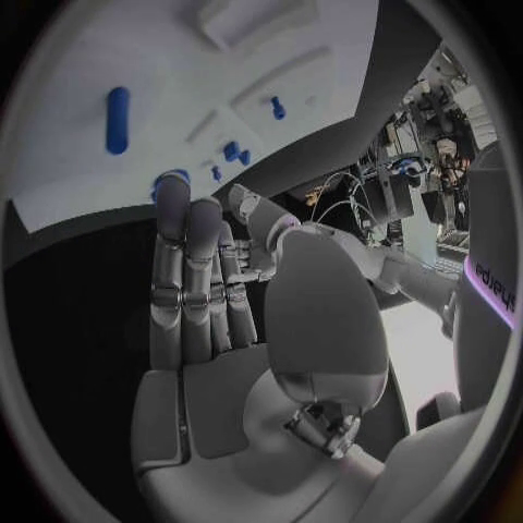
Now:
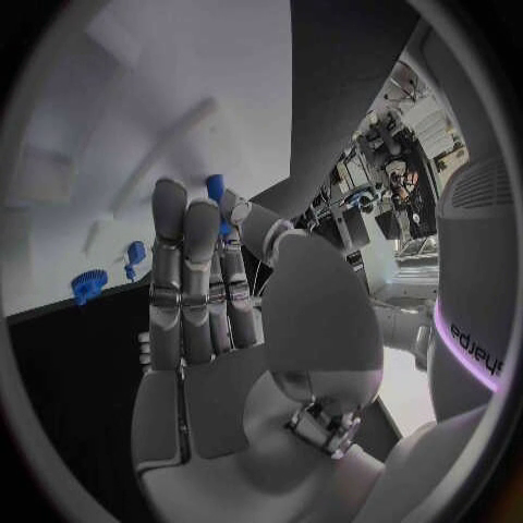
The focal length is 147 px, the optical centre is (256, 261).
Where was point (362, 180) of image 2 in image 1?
[411, 148]
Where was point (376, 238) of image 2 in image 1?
[419, 216]
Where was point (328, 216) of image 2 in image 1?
[374, 178]
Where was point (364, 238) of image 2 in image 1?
[408, 207]
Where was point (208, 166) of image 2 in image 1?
[309, 89]
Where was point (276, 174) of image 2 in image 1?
[345, 112]
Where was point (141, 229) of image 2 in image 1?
[241, 130]
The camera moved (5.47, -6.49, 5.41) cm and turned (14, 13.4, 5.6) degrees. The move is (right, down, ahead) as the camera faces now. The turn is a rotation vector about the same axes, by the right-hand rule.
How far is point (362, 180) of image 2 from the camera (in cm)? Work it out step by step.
In image 1: (411, 148)
Lens distortion: too large to triangulate
Depth ≈ 243.8 cm
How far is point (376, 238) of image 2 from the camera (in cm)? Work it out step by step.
In image 1: (419, 216)
Lens distortion: too large to triangulate
Depth ≈ 277.7 cm
